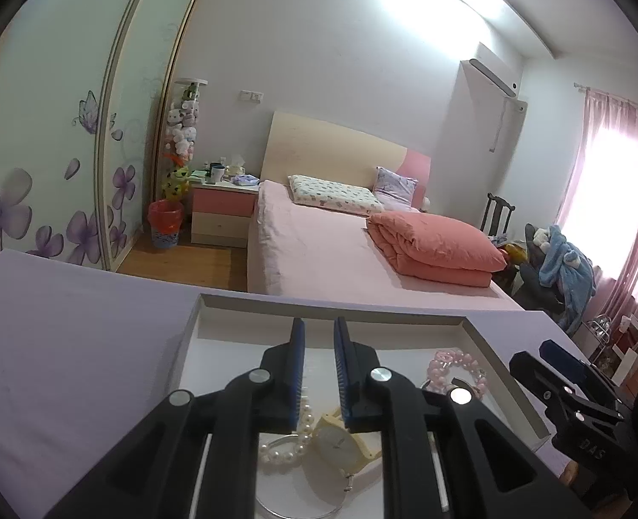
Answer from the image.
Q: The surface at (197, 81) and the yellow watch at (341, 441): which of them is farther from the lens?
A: the surface at (197, 81)
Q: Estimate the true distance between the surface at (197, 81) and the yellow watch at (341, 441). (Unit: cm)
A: 203.2 centimetres
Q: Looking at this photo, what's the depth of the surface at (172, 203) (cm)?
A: 163.9 centimetres
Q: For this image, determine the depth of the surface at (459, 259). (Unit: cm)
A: 113.2 centimetres
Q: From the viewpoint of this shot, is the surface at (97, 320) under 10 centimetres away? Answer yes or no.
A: no
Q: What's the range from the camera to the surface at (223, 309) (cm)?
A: 23.0 centimetres
